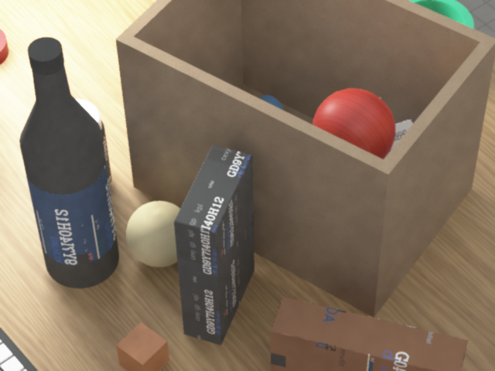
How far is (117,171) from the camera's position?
1.484 metres

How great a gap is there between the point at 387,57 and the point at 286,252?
221mm

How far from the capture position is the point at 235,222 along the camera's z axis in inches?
49.70

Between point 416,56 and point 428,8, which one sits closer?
point 416,56

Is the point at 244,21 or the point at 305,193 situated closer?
the point at 305,193

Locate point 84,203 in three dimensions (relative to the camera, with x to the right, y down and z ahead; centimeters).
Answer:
(-15.3, 1.7, 128.8)

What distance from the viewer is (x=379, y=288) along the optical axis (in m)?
1.327

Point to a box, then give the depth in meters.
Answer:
(216, 243), 1.213 meters

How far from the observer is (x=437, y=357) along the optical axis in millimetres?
1229

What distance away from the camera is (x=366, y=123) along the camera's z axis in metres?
1.284

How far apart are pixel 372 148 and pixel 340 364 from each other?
204 millimetres

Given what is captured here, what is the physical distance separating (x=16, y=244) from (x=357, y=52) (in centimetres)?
40.4

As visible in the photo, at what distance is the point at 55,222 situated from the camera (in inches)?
51.39

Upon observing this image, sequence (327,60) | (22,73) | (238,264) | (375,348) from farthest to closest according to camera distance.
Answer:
1. (22,73)
2. (327,60)
3. (238,264)
4. (375,348)

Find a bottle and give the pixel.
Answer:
[67, 176]

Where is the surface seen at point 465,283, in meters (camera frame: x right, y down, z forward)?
(0.219, 0.098, 1.383)

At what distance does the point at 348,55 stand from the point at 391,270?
0.768ft

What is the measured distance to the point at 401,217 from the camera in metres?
1.283

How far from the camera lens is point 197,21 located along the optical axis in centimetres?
139.8
